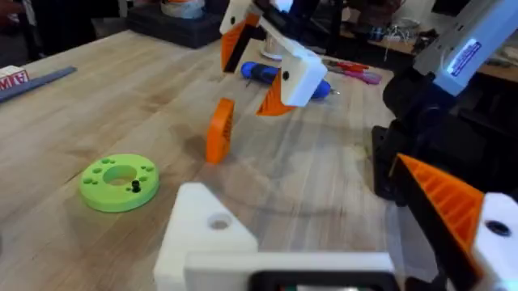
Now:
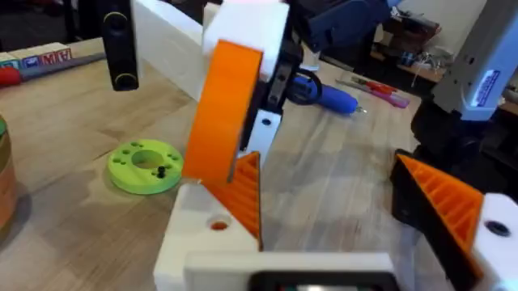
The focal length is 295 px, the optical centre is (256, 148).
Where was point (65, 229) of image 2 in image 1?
[42, 261]
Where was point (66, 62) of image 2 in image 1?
[26, 84]
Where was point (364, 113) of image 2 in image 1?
[338, 95]
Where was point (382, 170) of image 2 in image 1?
[361, 149]
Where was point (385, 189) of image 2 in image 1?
[366, 168]
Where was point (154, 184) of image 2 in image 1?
[131, 200]
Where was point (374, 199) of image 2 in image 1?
[356, 180]
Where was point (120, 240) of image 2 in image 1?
[101, 263]
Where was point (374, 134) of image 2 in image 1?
[350, 115]
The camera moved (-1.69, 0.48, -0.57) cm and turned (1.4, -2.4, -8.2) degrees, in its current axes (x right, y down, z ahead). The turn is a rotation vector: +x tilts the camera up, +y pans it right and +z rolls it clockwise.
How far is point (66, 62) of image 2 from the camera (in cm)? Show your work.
In image 1: (26, 84)
Lens distortion: small
Corrected for the turn = (26, 84) rotated by (-1.4, 2.4, 8.2) degrees = (57, 63)
Parallax in x = 57 - 66 = -9 px, too small to triangulate
Depth ≈ 53.9 cm
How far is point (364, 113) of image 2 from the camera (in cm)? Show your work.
In image 1: (338, 95)
Lens distortion: small
Corrected for the turn = (338, 95) rotated by (-1.4, 2.4, 8.2) degrees = (357, 115)
Parallax in x = 357 - 364 = -7 px, too small to triangulate
Depth ≈ 69.0 cm
